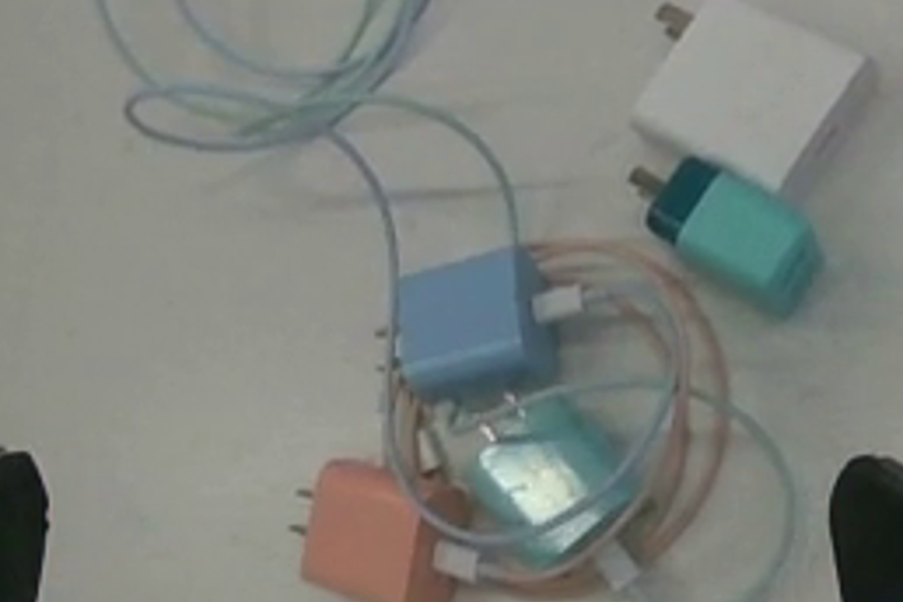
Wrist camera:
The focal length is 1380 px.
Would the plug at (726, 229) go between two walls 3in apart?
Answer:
yes
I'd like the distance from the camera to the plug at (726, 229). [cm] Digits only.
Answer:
40.3
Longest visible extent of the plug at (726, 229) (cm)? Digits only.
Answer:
6.4
